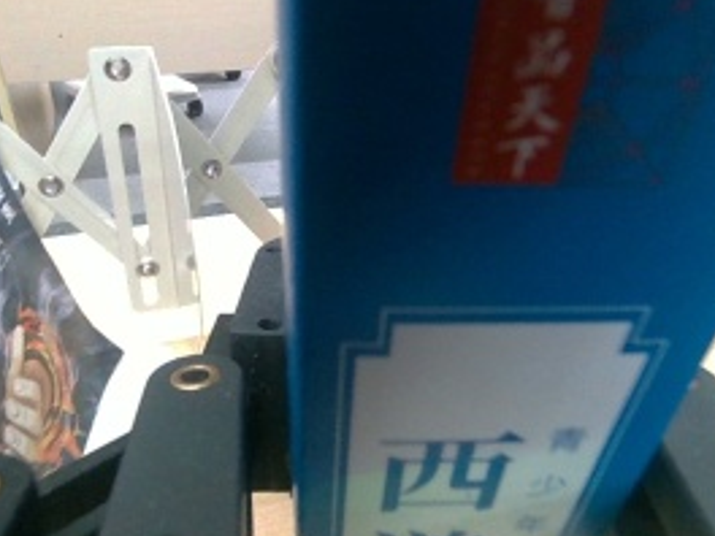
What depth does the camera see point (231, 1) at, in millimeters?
1301 mm

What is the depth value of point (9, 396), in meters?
0.205 m

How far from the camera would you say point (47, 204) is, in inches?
9.5 in

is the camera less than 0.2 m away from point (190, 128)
no

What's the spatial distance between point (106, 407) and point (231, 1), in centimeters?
124.3 cm

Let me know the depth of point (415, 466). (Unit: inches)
2.4 in

